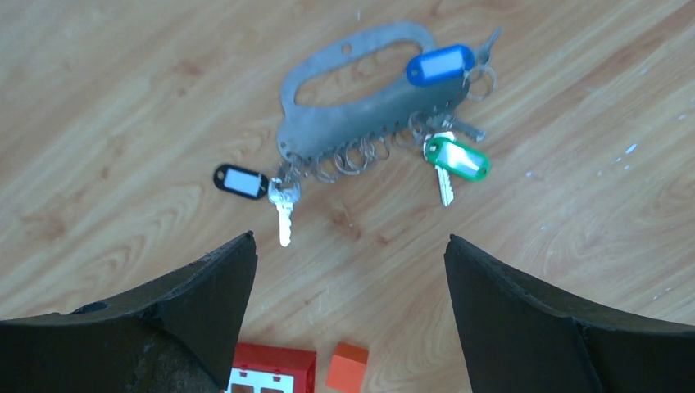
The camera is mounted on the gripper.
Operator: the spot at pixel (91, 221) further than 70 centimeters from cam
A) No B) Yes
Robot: A
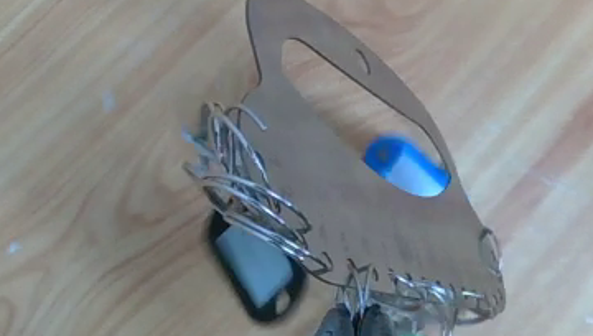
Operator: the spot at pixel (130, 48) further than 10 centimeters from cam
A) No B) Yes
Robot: B
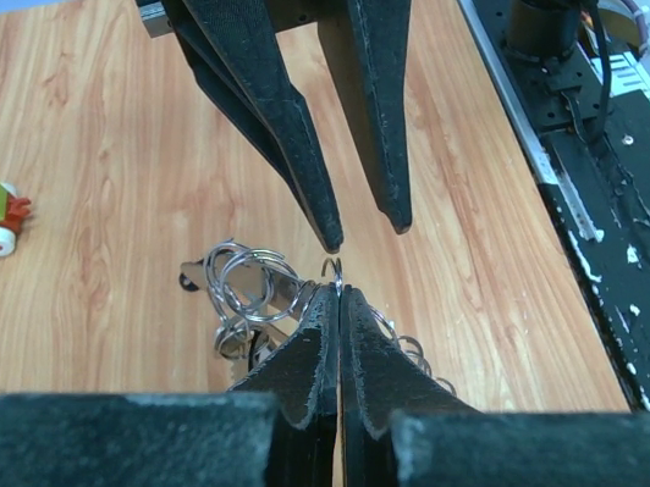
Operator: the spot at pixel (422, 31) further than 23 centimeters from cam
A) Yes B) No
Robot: A
